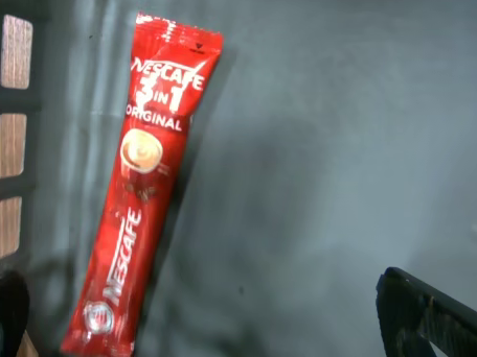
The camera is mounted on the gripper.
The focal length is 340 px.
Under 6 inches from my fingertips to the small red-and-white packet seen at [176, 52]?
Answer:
Yes
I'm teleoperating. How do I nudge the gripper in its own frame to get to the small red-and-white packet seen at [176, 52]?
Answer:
0.4 inches to the left, then 2.1 inches up, then 2.9 inches forward
